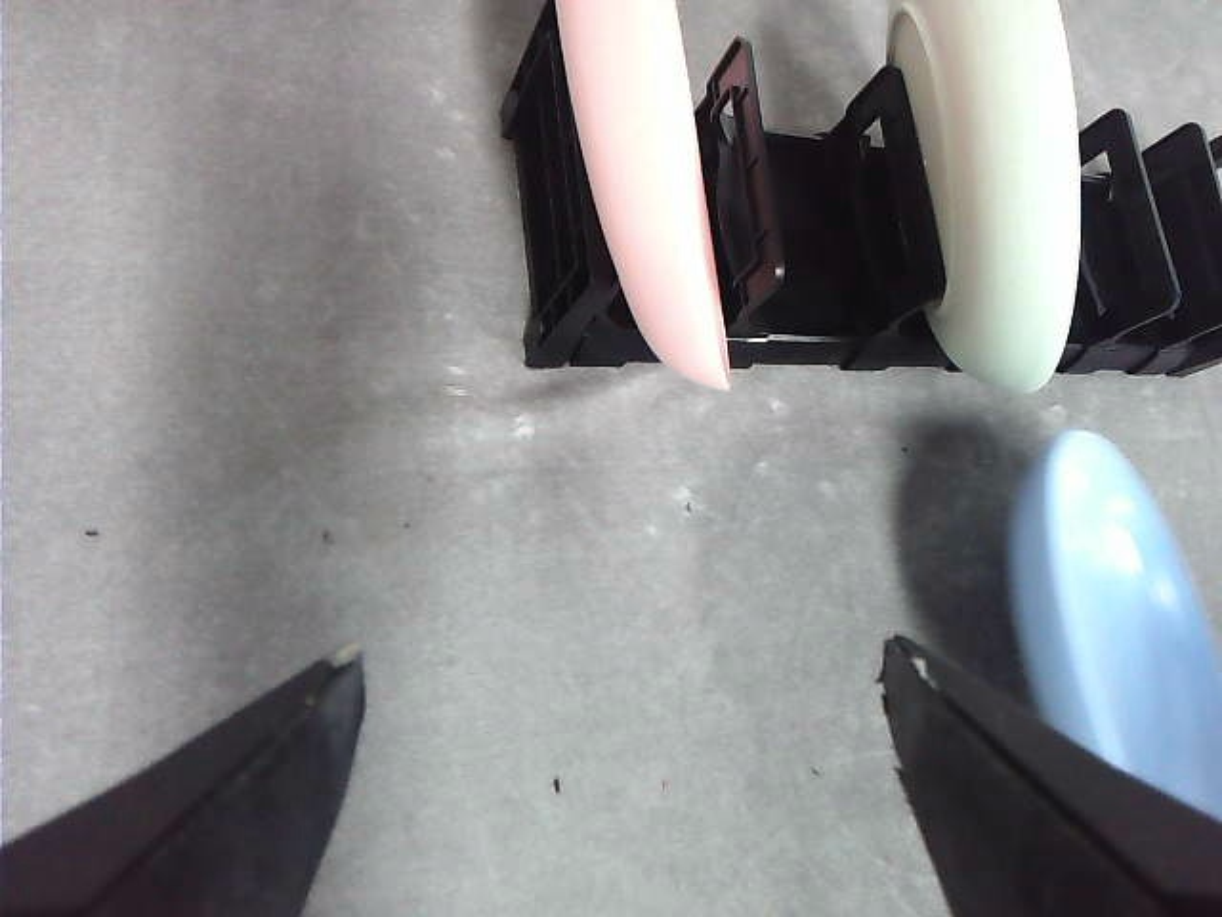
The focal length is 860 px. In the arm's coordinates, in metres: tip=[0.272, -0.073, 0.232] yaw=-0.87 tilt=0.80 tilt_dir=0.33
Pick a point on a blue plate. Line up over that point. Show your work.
Blue plate: at (1114, 629)
Spot straight below the gripper: (423, 747)
Error right in the image ≈ 0.280 m
Error up in the image ≈ 0.049 m
Image right, in the arm's axes = (cos(yaw), sin(yaw)) = (cos(-0.87), sin(-0.87)) = (0.645, -0.764)
Image up, in the arm's axes = (-sin(yaw), cos(yaw)) = (0.764, 0.645)
Move = error right · image right + error up · image up = 0.280 · (0.645, -0.764) + 0.049 · (0.764, 0.645) = (0.218, -0.182) m
New position = tip + move = (0.272, -0.073) + (0.218, -0.182) = (0.490, -0.255) m
Distance to move = √(0.218² + (-0.182)²) = 0.284 m
Lined up before the move (within 0.02 m)? 0.284 ≥ 0.02, so no
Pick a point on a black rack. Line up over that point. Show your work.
Black rack: at (825, 230)
Spot straight below the gripper: (423, 747)
Error right in the image ≈ 0.169 m
Error up in the image ≈ 0.237 m
Image right, in the arm's axes = (cos(yaw), sin(yaw)) = (cos(-0.87), sin(-0.87)) = (0.645, -0.764)
Image up, in the arm's axes = (-sin(yaw), cos(yaw)) = (0.764, 0.645)
Move = error right · image right + error up · image up = 0.169 · (0.645, -0.764) + 0.237 · (0.764, 0.645) = (0.290, 0.024) m
New position = tip + move = (0.272, -0.073) + (0.290, 0.024) = (0.562, -0.049) m
Distance to move = √(0.290² + 0.024²) = 0.291 m
Lined up before the move (within 0.02 m)? 0.291 ≥ 0.02, so no
